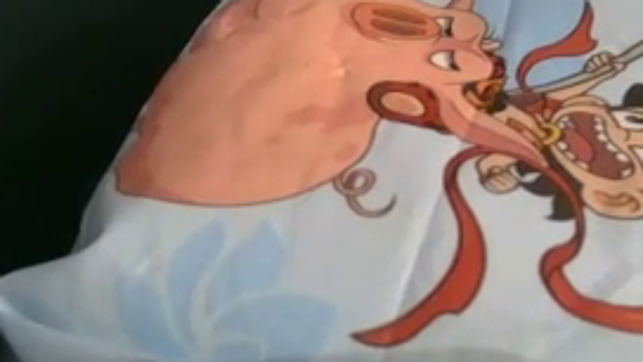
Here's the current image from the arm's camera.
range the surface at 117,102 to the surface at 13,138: 1.4in
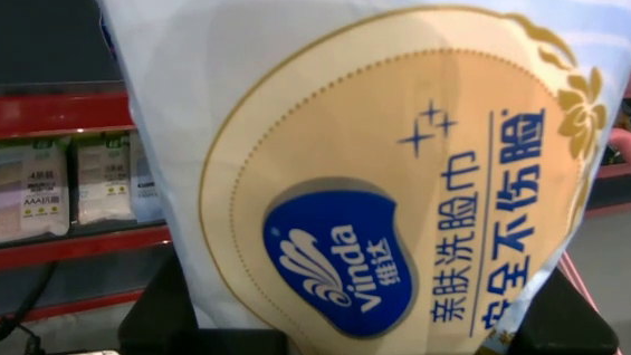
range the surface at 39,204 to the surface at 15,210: 1.4in
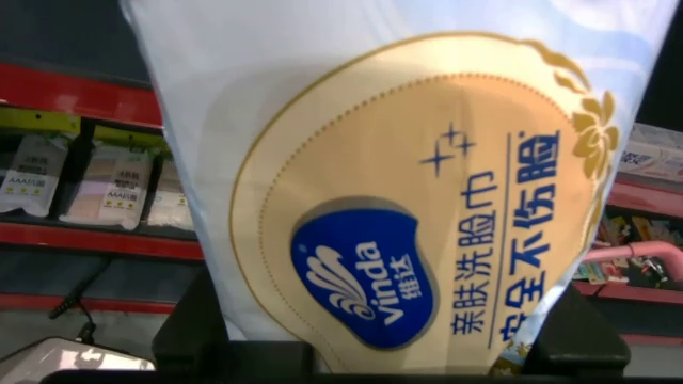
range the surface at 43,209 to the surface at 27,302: 18.3in
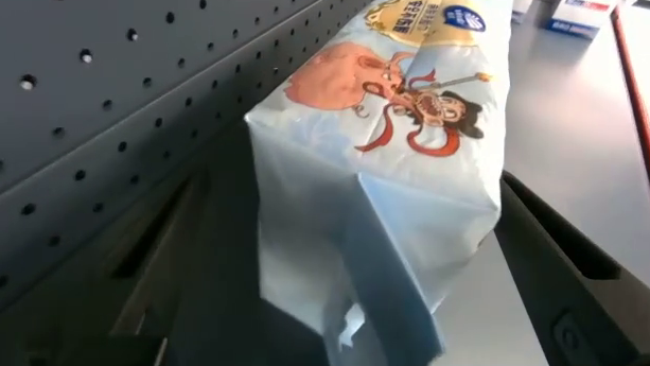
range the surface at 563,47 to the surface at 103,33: 18.3in
